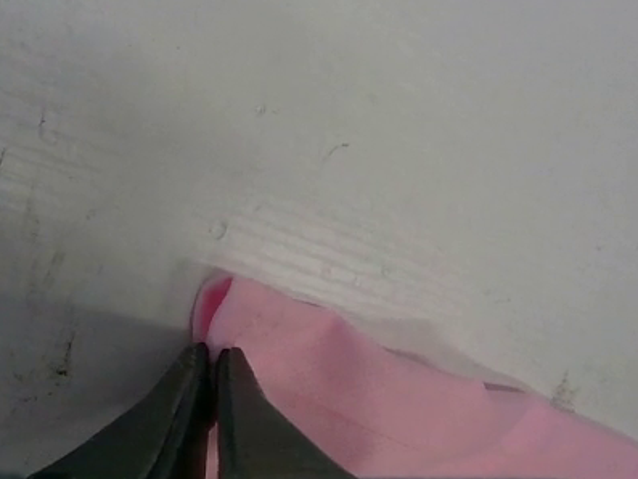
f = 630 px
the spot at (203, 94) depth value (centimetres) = 13.9
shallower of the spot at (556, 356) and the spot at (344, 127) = spot at (344, 127)
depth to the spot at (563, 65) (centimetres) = 21.2
